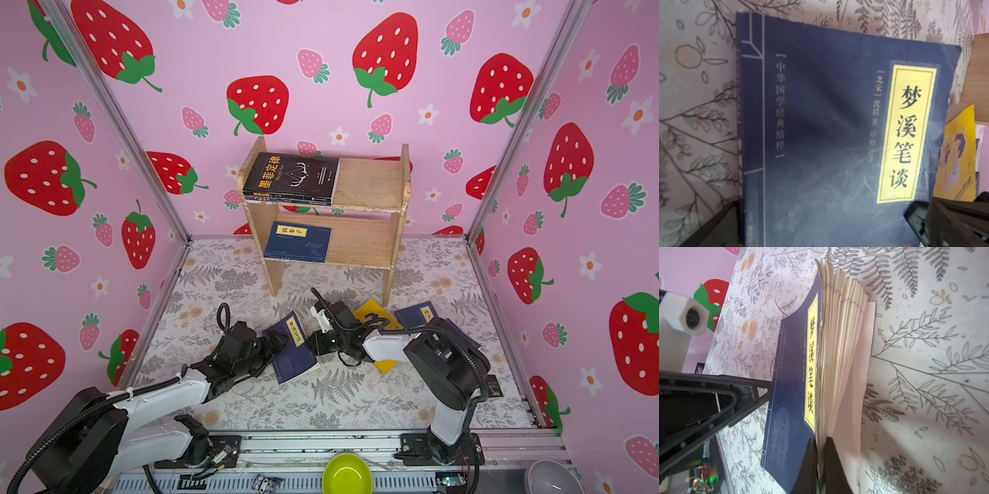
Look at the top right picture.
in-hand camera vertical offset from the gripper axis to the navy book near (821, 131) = 3 cm up
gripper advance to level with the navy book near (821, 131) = 3 cm
